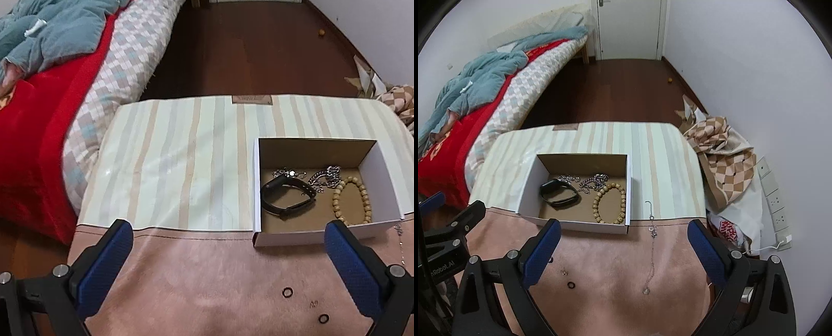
Q1. At what distance from the camera does the black wristband seen at 286,197 appear, in metres?
A1. 0.305 meters

Q2. What distance separates the striped cover seen at 188,146 from the camera, in metres?
A2. 0.370 meters

Q3. whats closer to the camera the surface at 165,198 or the bed seen at 35,108
A3. the surface at 165,198

Q4. What's the distance to the open cardboard box seen at 382,170 from the camera position, in metres?
A4. 0.243 meters

